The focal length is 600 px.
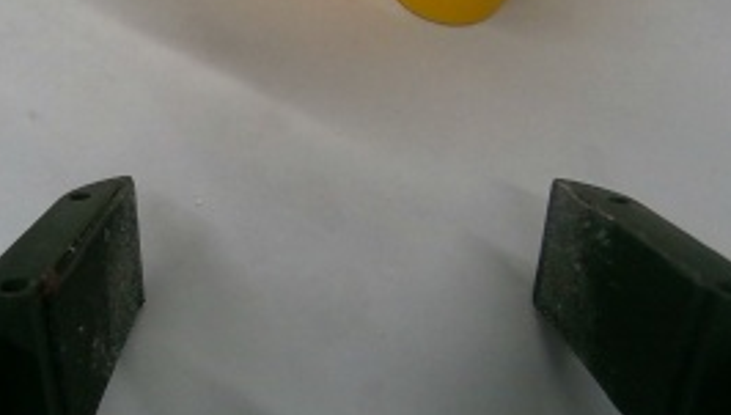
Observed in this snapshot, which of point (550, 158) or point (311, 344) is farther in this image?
point (550, 158)

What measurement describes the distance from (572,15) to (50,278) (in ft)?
0.42

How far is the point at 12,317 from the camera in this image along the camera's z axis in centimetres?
5.7

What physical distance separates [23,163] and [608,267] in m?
0.10

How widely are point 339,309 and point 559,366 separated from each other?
0.123 ft

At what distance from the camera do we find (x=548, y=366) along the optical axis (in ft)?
0.34

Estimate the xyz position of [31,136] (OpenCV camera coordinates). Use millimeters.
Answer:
(-67, -14, 112)

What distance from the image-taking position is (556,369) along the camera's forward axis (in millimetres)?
104

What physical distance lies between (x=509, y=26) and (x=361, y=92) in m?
0.04

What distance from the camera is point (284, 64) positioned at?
12.7 centimetres

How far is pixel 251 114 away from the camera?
0.12 meters

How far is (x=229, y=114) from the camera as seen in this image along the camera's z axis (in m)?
0.12

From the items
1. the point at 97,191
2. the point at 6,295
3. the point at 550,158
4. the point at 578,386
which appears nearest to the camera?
the point at 6,295

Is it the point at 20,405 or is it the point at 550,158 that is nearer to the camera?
the point at 20,405

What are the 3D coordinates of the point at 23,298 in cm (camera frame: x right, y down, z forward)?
(-3.4, 0.9, 5.6)

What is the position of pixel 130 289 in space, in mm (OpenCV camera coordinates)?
(-36, 13, 89)

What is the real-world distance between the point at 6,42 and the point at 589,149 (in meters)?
0.12

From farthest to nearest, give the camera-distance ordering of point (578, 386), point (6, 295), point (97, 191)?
point (578, 386)
point (97, 191)
point (6, 295)

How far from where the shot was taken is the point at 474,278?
109 mm

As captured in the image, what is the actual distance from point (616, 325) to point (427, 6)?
3.29 inches

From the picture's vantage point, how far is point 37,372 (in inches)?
2.30

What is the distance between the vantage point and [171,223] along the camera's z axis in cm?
10.7

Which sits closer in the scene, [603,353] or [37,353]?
[37,353]
